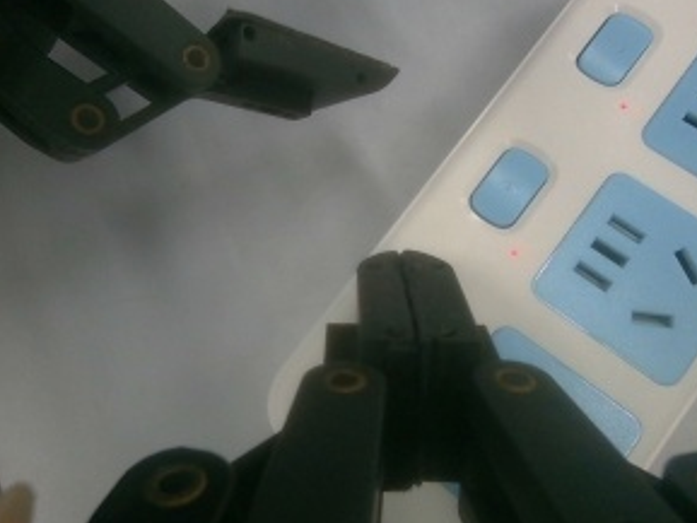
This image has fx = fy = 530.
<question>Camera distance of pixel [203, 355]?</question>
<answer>14.4 cm</answer>
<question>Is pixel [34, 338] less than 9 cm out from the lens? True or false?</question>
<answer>false</answer>
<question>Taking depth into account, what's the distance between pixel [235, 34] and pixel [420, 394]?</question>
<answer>7.4 cm</answer>
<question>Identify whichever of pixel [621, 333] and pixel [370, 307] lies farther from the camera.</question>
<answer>pixel [621, 333]</answer>
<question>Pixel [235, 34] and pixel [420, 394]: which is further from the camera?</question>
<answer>pixel [235, 34]</answer>
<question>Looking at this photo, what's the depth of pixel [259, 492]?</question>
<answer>5.2 cm</answer>
